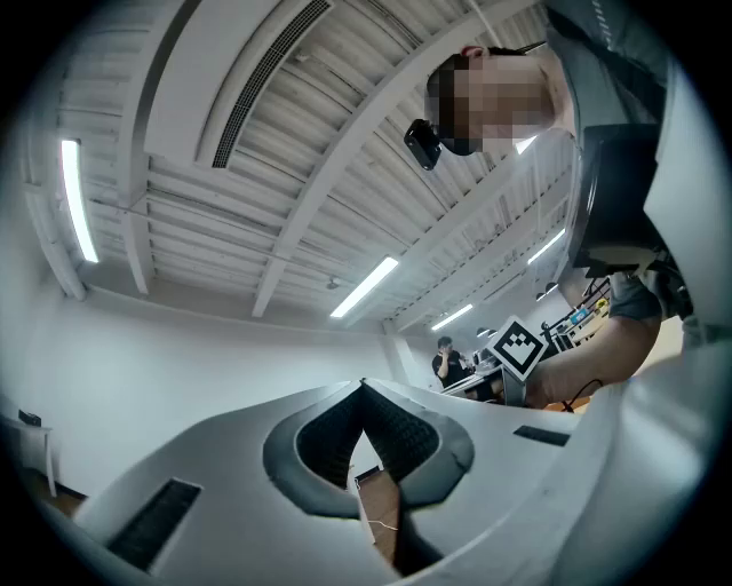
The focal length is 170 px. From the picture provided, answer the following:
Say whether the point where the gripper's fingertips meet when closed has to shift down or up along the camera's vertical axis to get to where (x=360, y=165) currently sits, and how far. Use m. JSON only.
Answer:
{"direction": "up", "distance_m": 1.028}

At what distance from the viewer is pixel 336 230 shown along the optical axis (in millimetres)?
1618

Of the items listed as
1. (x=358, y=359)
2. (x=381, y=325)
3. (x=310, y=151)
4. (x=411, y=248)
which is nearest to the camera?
(x=310, y=151)

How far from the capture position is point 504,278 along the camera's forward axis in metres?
3.437

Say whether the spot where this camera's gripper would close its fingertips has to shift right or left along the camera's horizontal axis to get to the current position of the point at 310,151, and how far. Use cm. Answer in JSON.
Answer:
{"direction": "left", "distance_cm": 39.7}

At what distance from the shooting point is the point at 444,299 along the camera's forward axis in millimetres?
3004

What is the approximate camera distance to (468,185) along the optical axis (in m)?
1.539

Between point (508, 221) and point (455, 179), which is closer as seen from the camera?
point (455, 179)

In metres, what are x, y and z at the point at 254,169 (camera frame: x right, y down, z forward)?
(-0.806, -0.872, 0.986)

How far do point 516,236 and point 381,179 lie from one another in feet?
7.913

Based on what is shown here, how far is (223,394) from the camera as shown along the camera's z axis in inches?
50.79

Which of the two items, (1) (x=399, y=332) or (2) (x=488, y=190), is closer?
(2) (x=488, y=190)

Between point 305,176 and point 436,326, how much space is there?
3522 millimetres

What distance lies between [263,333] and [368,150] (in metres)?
2.254

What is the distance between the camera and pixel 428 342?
4.338 m

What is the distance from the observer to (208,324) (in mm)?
1561

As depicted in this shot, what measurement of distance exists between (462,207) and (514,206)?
1.173m

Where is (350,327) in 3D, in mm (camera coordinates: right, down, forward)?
(-241, 665, 2877)

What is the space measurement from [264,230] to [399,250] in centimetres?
149.2

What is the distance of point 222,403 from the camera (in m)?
1.234

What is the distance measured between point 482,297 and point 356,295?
3619mm

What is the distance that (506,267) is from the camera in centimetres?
333.8

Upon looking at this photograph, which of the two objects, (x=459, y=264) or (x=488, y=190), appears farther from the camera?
(x=459, y=264)

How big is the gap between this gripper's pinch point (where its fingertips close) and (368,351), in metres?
2.967

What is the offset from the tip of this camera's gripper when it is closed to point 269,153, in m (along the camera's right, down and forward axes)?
(-0.678, -1.005, 0.827)

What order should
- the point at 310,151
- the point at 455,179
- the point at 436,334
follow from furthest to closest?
the point at 436,334 > the point at 455,179 > the point at 310,151

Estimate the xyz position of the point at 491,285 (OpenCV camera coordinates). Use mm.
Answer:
(3055, -80, 3619)
